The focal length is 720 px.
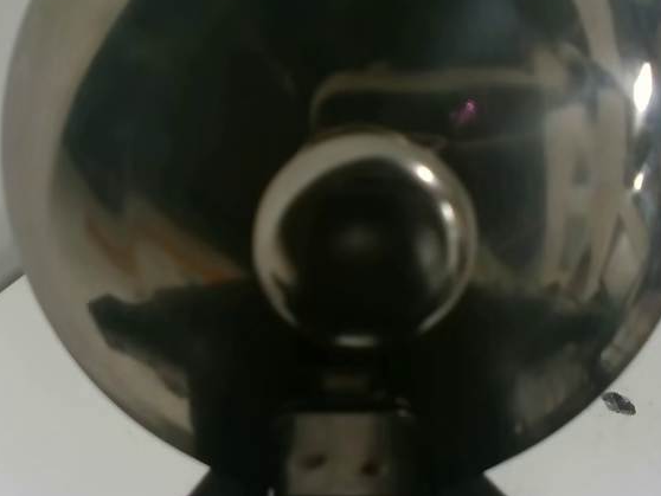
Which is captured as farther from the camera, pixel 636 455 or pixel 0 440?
pixel 0 440

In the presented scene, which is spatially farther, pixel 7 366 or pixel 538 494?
pixel 7 366

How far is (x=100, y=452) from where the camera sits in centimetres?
44.6

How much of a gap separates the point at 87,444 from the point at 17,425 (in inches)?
2.09

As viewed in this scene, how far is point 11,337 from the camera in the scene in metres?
0.479

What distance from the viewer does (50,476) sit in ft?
1.479

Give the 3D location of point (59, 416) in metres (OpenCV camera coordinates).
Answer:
(-0.172, 0.107, 0.458)

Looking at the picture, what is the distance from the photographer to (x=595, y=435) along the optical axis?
1.239 ft

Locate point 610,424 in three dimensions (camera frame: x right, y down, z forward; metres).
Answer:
(0.143, 0.090, 0.377)

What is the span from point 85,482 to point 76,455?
1.8 cm

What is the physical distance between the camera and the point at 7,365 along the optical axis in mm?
475

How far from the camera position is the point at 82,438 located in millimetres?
451

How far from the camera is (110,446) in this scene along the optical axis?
445 mm

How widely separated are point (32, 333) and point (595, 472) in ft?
1.152

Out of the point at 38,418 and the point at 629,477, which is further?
the point at 38,418

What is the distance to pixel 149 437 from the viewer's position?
1.447ft
